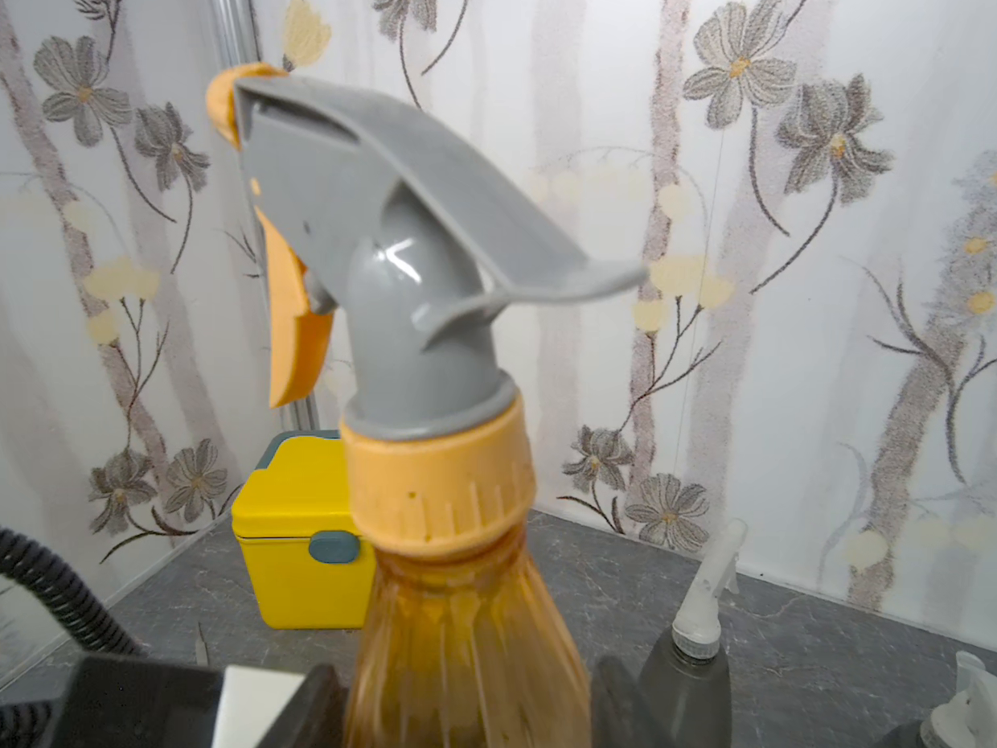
Test item: indicate whether the spray nozzle located at 983,728 is located left or right of the gripper.
right
Checking: how far is the spray nozzle located at 983,728 from my camera right now? Measure in millimeters.
about 290 mm
Where is the spray nozzle located at 983,728 vertically relative to where my hand is pointing, in the wrist camera image? Measure in millimeters.
down: 193 mm
